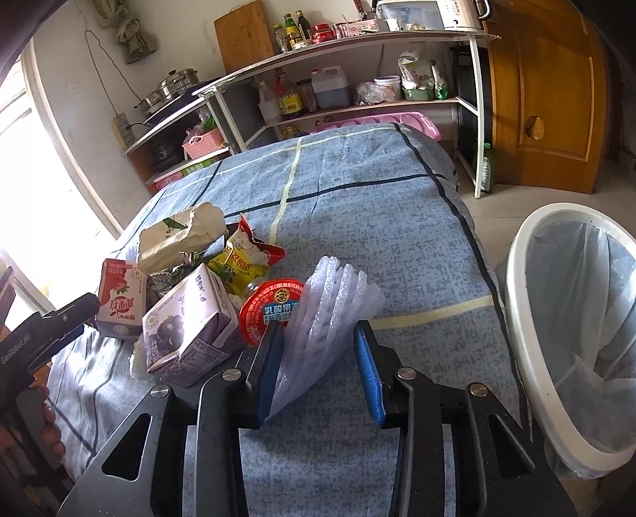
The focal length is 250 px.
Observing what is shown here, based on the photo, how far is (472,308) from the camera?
12.1 centimetres

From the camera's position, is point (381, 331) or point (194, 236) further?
point (194, 236)

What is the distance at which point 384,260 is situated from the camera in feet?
0.54

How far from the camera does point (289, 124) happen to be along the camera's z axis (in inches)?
45.30

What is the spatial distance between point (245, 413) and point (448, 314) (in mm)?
118

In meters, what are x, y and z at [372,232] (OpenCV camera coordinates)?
(0.043, -0.027, 0.185)

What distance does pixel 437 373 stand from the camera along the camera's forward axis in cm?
10.6

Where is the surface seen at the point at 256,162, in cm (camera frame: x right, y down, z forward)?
(-9.8, -17.2, 36.7)

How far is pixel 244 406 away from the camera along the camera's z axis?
2.54 inches

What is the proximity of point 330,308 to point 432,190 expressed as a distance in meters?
0.16

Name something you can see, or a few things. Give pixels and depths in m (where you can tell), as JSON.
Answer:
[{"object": "purple drink carton", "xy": [190, 318], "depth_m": 0.130}, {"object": "cream paper package", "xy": [179, 235], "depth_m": 0.196}, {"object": "wooden door", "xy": [545, 92]}, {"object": "counter", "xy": [357, 222], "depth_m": 0.198}, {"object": "white foam net sleeve", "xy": [329, 313]}, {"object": "white bin", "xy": [533, 302]}]

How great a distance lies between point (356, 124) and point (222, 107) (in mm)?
601

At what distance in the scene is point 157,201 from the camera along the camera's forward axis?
443 mm

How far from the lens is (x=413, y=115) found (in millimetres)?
892

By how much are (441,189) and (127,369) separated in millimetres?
345

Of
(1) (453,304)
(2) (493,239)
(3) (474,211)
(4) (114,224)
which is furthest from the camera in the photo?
(4) (114,224)

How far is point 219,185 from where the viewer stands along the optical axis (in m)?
0.36
